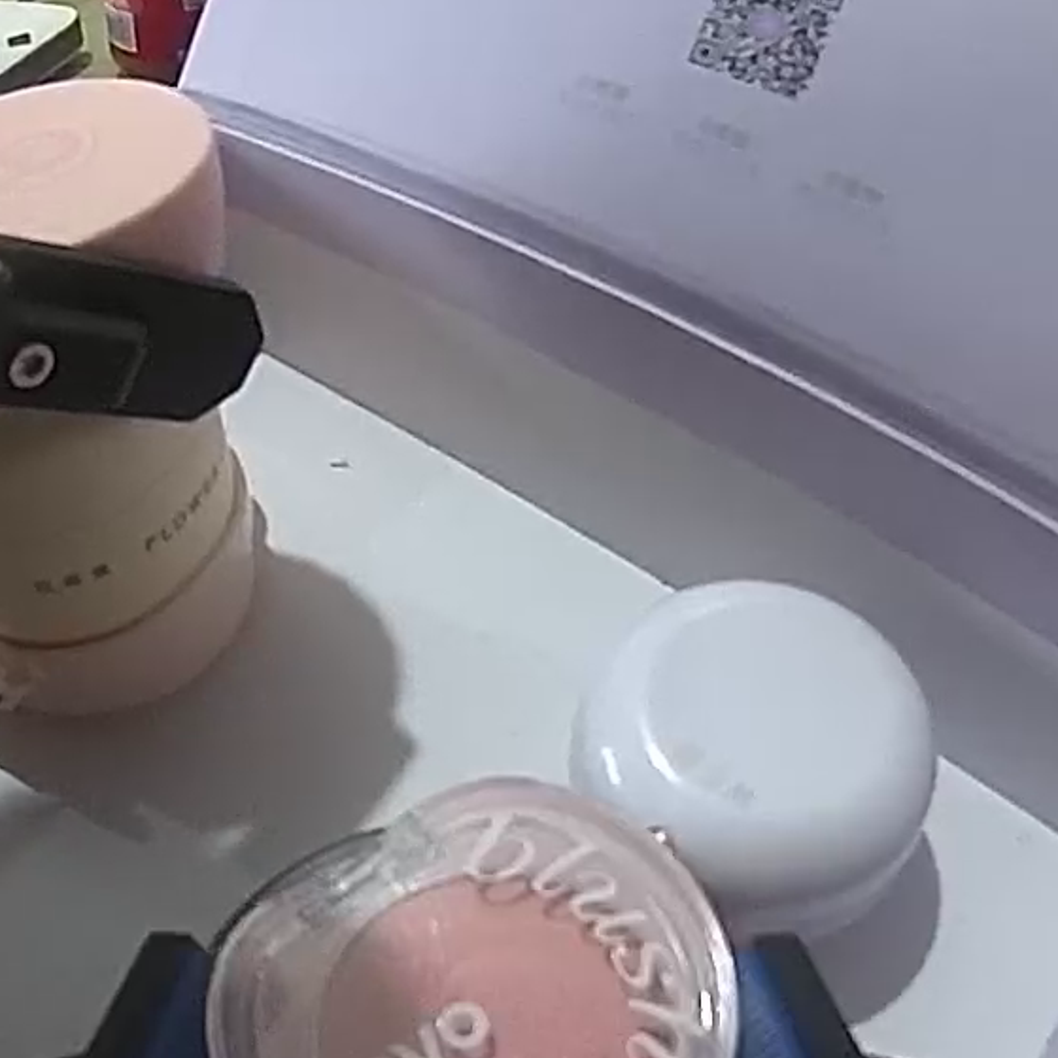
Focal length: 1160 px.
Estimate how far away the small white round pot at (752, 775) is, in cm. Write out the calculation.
Real span ≈ 4.8 cm
Opposite edges: (636, 623), (900, 874)
Apparent span = √((900 - 636)² + (874 - 623)²) = 364 px
Distance from the camera = focal length × real span / apparent span = 1160 × 4.8 / 364 = 15.3 cm
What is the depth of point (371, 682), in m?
0.192
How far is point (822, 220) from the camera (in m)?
0.146
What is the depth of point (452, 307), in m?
0.193
